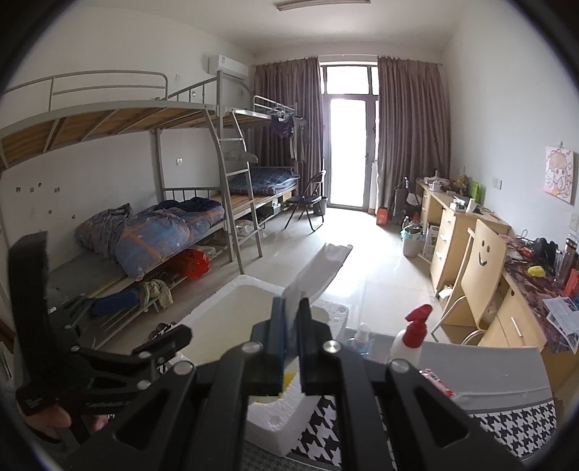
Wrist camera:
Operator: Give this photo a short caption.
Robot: Robot gripper in a bunk-bed room
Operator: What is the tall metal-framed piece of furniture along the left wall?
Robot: It is a bunk bed with a ladder.
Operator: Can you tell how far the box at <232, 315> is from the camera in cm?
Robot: 29.9
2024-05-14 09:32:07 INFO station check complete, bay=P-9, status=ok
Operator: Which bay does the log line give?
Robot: P-9
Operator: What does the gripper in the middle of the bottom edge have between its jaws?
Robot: A thin, crumpled white sheet
